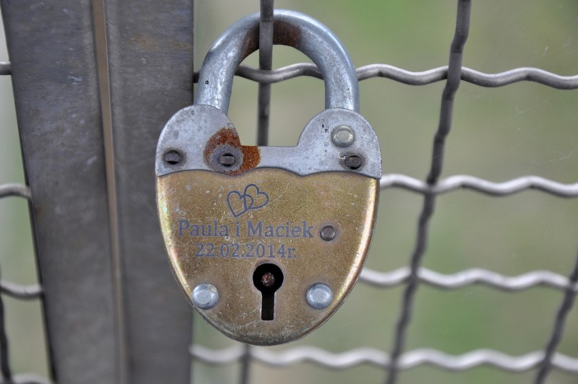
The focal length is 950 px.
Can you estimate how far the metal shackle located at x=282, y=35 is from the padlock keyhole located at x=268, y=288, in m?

0.075 meters

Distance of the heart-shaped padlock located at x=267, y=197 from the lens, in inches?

10.4 inches

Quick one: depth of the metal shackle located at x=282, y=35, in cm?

28.1 centimeters

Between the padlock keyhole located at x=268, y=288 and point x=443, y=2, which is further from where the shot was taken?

point x=443, y=2

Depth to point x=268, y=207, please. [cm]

26.3 centimeters

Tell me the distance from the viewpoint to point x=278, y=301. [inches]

10.4 inches

